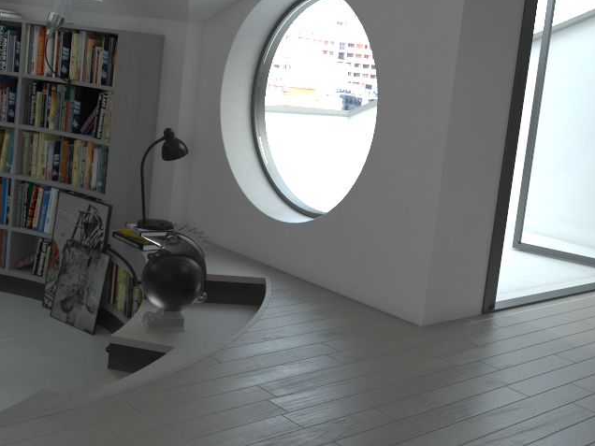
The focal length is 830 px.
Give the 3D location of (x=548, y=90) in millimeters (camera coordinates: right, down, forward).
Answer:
(8307, -4383, 26725)

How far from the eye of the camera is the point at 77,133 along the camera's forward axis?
20.0 feet

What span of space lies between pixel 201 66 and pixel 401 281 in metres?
2.28

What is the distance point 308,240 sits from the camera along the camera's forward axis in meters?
4.99

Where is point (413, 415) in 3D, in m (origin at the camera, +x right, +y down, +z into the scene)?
(0.45, 0.74, 3.23)

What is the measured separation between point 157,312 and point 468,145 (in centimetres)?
186

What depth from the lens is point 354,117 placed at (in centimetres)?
2440

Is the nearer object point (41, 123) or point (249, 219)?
point (249, 219)

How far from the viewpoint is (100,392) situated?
361 centimetres

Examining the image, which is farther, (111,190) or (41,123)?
(41,123)

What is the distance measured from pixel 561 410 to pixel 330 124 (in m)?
21.2

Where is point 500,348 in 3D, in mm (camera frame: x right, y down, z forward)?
(1015, 625, 4124)

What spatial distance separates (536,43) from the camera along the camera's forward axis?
728 centimetres

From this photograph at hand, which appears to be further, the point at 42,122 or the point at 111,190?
the point at 42,122

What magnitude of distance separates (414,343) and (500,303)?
1045 mm

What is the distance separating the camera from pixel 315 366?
3.64 meters

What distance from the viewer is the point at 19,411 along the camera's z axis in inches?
148

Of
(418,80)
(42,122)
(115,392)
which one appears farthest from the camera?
(42,122)

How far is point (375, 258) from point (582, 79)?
2404 cm

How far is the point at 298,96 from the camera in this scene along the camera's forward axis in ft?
110

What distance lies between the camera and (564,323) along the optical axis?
4675mm

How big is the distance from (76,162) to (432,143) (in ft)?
9.79

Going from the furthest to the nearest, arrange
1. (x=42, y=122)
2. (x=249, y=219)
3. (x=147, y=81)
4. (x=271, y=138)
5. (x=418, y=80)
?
(x=271, y=138), (x=42, y=122), (x=147, y=81), (x=249, y=219), (x=418, y=80)
